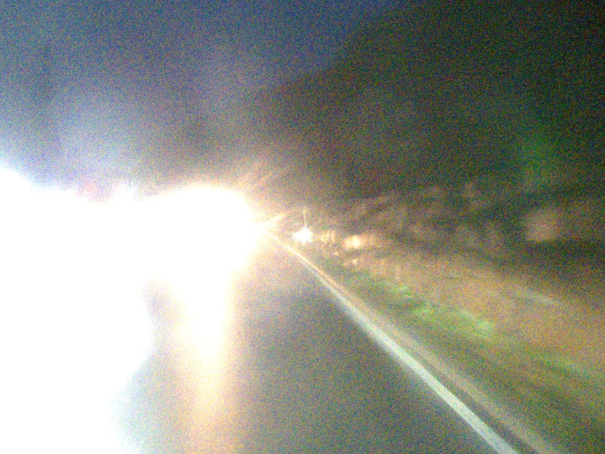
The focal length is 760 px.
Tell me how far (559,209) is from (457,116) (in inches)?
807

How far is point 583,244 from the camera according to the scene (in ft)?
25.2

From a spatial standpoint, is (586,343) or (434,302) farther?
(434,302)

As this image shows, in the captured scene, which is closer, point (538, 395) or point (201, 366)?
point (538, 395)

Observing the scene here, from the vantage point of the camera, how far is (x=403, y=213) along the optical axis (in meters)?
16.9

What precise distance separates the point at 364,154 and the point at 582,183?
44.9m

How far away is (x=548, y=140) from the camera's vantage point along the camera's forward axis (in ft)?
65.6

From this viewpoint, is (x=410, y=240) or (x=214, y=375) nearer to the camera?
(x=214, y=375)

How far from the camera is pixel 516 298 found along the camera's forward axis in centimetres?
926

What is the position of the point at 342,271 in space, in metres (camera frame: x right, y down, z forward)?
(1.08, 1.14, 20.48)

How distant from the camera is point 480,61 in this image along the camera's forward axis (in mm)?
26632

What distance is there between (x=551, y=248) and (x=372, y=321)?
405cm

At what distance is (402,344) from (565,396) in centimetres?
350

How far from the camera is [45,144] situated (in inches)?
1447

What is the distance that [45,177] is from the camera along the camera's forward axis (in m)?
36.8

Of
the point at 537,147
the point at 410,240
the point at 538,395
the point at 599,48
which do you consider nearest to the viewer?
the point at 538,395

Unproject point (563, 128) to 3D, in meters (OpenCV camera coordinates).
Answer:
(6.64, -2.39, 19.63)

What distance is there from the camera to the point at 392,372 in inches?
311

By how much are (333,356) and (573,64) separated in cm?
1326

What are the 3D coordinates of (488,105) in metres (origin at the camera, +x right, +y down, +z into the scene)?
(5.86, -3.65, 24.28)

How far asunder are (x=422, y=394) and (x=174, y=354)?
123 inches

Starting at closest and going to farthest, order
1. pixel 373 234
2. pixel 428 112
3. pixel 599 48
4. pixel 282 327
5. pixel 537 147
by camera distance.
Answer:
pixel 282 327 < pixel 599 48 < pixel 537 147 < pixel 373 234 < pixel 428 112

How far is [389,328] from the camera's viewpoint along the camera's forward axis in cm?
1070
